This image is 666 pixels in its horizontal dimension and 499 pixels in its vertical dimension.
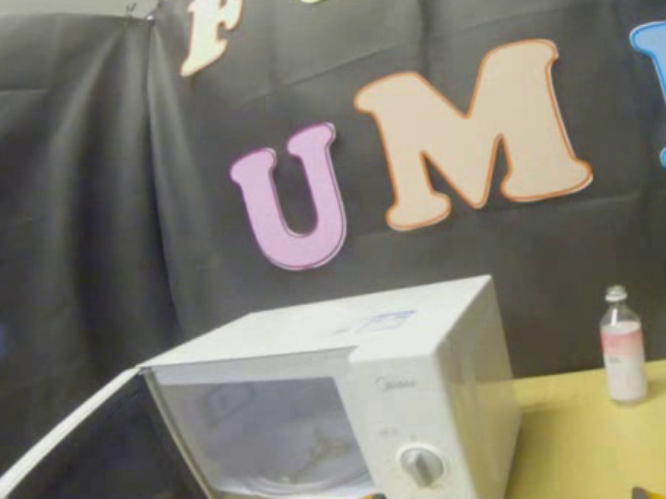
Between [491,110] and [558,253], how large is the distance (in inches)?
11.84

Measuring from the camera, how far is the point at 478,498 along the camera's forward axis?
351mm

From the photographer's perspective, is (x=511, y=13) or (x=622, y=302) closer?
(x=622, y=302)

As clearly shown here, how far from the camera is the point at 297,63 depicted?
0.93 meters

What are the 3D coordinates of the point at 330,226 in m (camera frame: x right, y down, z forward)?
(-0.006, -0.050, 0.921)

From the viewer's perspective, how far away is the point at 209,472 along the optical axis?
1.805ft

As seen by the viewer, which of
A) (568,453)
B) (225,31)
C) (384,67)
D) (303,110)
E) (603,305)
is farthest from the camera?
(225,31)

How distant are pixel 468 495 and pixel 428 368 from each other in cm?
14.5

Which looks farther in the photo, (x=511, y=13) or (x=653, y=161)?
(x=511, y=13)

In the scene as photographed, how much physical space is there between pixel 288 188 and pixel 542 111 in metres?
0.52

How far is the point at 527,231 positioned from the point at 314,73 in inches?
21.99

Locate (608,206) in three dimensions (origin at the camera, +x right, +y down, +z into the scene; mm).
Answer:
(430, -90, 655)

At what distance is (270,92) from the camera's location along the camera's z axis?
97.5cm

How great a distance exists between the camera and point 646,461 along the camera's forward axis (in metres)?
0.39

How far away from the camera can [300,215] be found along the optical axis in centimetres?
95.7

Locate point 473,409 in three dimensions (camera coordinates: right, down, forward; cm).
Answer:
(12.4, 16.8, 39.6)

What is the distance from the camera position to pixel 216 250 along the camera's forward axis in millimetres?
1100

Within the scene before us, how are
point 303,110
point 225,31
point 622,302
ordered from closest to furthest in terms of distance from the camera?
point 622,302
point 303,110
point 225,31

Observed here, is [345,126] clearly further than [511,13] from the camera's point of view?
Yes

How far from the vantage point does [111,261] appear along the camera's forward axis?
110.1 cm

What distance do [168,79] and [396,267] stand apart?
2.938 ft

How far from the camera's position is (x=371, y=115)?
847 millimetres

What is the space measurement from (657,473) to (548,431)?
0.20m
